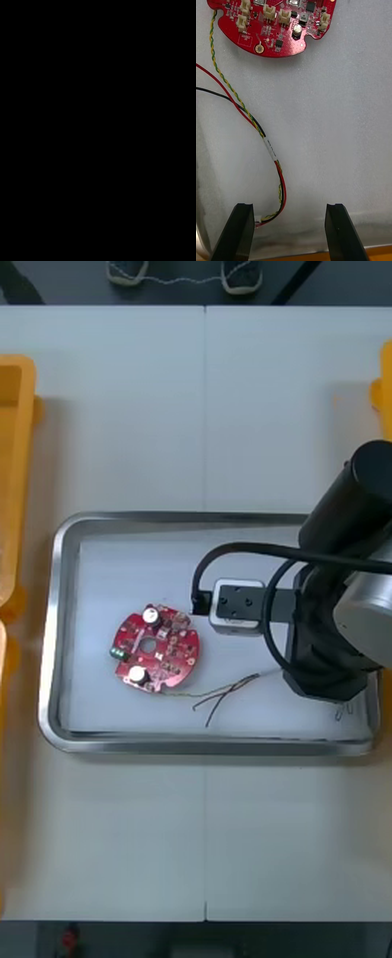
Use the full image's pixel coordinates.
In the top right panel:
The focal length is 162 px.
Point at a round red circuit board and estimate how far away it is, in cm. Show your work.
Position in the image: (273, 24)
Edge pixels: (220, 28), (328, 28)
Size in the image = 328 - 220 = 108 px
Physical size ≈ 7.9 cm
Depth = focal length * physical size / size in the image = 162 * 7.9 / 108 = 11.8 cm
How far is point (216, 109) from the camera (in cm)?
14.1
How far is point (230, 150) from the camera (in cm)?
15.0
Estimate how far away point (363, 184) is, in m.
0.16
